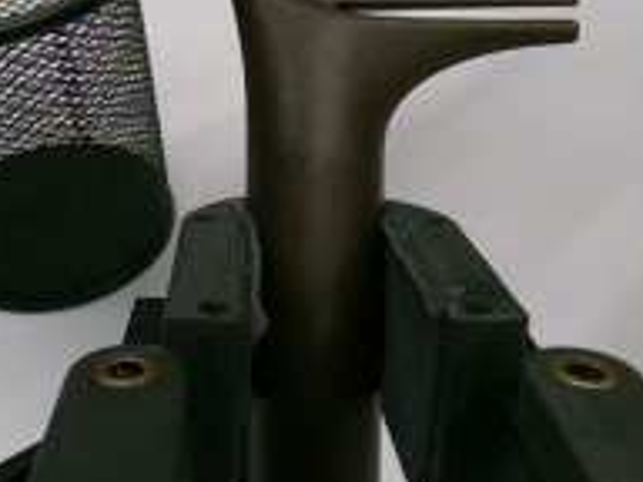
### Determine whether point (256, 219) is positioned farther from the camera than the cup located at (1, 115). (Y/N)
N

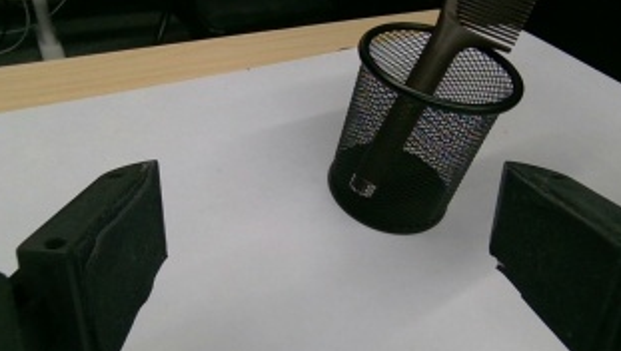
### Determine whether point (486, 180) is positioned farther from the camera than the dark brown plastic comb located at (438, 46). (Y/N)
Y

